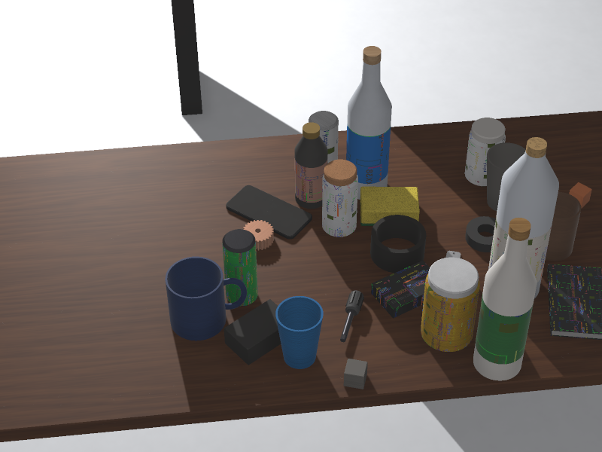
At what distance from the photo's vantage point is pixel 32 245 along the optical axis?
211.6 cm

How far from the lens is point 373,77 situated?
2.03m

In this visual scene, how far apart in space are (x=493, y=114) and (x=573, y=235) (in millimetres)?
1379

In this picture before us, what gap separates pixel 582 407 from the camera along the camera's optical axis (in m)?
2.67

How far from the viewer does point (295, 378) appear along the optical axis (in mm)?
1904

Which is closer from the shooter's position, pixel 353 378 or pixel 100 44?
pixel 353 378

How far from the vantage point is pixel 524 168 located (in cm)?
184.3

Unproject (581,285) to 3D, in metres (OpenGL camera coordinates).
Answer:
(0.465, -0.099, -2.024)

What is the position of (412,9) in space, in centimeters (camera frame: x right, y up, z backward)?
(34.5, 66.8, -376.4)

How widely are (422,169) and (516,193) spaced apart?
416 millimetres

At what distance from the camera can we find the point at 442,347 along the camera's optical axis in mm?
1928

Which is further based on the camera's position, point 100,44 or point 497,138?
point 100,44

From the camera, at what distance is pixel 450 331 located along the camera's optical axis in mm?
1899

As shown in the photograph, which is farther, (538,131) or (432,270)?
(538,131)

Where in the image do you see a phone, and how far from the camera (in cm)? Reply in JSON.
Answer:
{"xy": [269, 211], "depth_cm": 216.4}

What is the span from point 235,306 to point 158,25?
6.276 ft

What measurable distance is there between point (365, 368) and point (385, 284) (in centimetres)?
18.7

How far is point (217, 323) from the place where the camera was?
1.95 m
